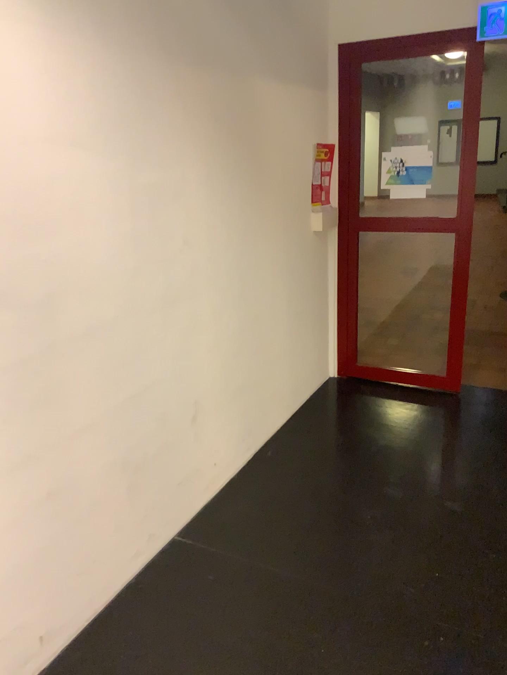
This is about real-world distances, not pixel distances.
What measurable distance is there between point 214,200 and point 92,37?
2.77 ft

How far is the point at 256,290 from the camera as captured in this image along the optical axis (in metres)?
2.83

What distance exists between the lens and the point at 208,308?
2455mm

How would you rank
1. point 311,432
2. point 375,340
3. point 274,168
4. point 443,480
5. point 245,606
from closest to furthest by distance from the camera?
point 245,606 → point 443,480 → point 274,168 → point 311,432 → point 375,340

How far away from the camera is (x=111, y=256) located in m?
1.86

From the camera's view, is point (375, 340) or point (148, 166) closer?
point (148, 166)

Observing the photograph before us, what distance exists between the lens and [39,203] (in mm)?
1574

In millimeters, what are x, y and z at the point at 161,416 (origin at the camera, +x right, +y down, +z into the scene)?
(-361, 342, 2225)

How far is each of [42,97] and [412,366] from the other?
10.6ft

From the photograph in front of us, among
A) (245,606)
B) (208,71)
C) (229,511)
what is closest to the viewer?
(245,606)

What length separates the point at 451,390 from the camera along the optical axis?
140 inches

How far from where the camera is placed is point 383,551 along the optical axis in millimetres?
2211

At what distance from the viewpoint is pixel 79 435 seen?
1813 mm

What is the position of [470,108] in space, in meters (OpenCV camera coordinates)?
(1.21, -1.23, 3.12)

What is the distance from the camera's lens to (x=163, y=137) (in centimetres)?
205

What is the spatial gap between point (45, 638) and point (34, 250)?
121 centimetres

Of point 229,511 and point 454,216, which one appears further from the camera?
point 454,216

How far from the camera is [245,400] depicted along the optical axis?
2.86 m

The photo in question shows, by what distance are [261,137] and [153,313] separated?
3.75 ft

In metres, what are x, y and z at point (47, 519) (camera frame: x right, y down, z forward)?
(-0.63, 0.58, 1.73)

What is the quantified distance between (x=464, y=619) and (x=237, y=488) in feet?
3.74

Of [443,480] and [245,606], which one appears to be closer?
[245,606]

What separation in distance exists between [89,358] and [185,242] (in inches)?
25.9
